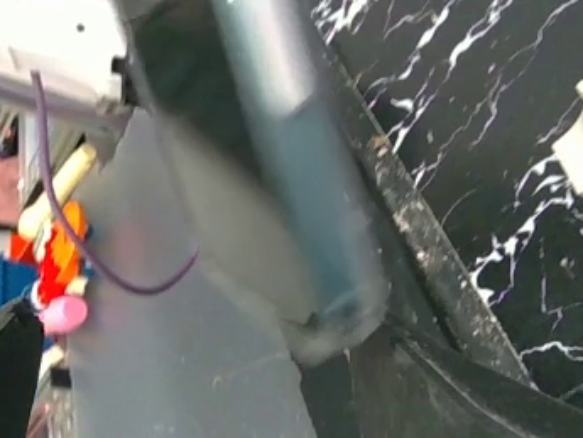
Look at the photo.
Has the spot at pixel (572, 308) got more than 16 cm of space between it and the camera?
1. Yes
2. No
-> 1
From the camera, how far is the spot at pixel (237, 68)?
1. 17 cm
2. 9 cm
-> 2
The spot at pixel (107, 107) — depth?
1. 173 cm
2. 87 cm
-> 2
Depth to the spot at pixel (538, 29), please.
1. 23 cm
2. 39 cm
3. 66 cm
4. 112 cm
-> 2
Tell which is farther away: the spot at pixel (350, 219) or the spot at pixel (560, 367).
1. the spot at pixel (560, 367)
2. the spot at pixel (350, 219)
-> 1
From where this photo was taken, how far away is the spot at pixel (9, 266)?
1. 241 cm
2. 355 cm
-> 1
